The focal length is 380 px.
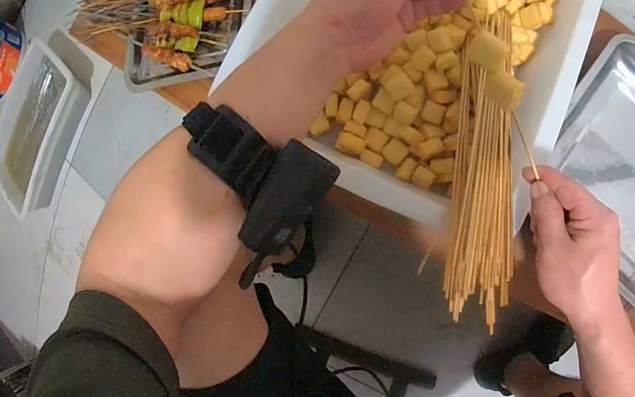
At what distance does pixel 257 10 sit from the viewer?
35.5cm

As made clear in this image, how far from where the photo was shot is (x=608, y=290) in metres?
0.213

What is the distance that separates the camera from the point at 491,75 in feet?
0.811

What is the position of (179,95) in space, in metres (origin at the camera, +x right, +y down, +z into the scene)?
(-0.201, -0.137, 0.498)

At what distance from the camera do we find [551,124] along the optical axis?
1.010 feet

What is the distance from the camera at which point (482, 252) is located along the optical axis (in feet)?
0.976

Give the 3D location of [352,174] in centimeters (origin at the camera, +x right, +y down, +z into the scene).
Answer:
(3.2, -2.1, 34.6)

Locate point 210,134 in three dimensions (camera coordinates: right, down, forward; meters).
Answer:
(-0.068, -0.038, 0.230)

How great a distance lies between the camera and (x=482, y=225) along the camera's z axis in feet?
1.000

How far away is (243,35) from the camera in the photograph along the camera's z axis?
358 mm

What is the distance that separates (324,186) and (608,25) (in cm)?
52.1

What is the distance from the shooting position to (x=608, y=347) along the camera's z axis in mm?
207

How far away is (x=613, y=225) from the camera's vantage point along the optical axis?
21.5 centimetres
